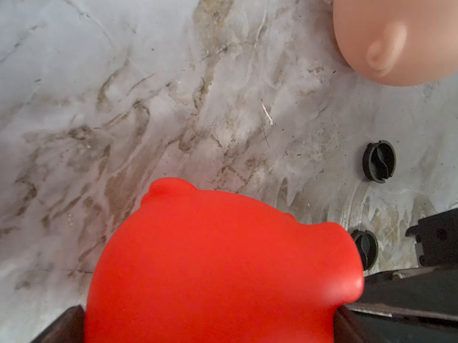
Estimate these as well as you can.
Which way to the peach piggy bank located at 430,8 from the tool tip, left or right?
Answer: Right
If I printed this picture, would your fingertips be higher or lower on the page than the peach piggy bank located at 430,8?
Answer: Lower
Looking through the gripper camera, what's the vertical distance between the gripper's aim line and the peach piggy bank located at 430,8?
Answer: 4.1 inches up
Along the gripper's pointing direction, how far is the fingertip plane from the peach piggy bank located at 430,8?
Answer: About 3.6 inches
